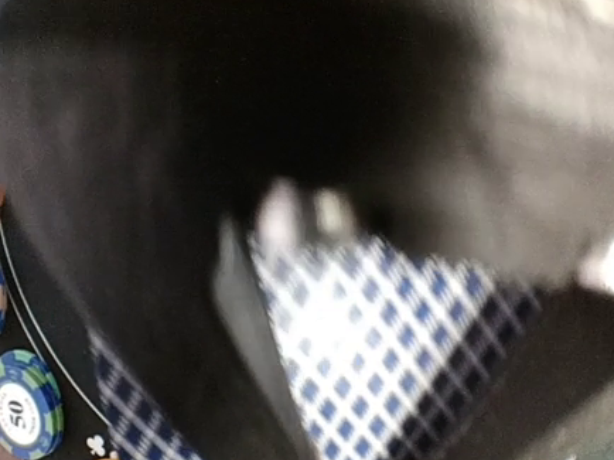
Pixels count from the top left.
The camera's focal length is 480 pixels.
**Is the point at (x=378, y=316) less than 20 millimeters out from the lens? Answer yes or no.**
No

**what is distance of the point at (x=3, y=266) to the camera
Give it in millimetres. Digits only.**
176

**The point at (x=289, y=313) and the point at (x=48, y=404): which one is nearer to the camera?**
point at (x=289, y=313)

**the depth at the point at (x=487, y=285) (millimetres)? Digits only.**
49

